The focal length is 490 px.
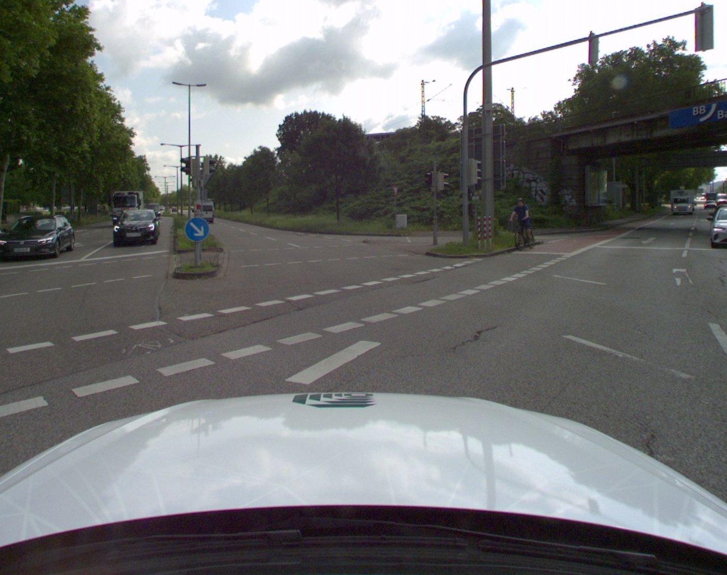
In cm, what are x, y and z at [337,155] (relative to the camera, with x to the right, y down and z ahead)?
(-206, -968, 3566)

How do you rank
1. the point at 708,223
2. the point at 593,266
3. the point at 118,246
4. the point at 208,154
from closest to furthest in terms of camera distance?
the point at 593,266
the point at 208,154
the point at 708,223
the point at 118,246

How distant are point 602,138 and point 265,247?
24.4 metres

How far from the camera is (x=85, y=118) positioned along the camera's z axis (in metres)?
29.9

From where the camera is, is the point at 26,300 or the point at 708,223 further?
the point at 708,223

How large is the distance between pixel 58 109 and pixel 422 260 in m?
26.9

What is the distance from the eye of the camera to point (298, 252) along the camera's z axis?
1790 centimetres

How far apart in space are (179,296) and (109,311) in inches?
57.5

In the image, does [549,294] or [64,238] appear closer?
[549,294]

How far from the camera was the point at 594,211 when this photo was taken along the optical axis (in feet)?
133

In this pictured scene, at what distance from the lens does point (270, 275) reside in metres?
11.5

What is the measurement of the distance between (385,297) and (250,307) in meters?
2.28

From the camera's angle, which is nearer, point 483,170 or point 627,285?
point 627,285

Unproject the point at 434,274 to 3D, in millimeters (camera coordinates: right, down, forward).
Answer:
(1595, -341, 11693)

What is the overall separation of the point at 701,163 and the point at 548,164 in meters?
40.2

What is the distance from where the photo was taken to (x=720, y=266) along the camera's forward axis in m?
12.9

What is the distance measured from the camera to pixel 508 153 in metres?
39.4

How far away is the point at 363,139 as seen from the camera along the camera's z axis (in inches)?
1454

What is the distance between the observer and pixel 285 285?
9959 millimetres

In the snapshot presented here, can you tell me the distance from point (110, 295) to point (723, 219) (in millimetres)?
20368

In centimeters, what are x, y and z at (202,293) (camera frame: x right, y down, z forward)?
(-310, 10, 930)

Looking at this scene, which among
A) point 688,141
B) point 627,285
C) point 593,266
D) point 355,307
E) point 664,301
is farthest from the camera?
point 688,141

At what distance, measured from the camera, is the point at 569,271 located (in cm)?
1202
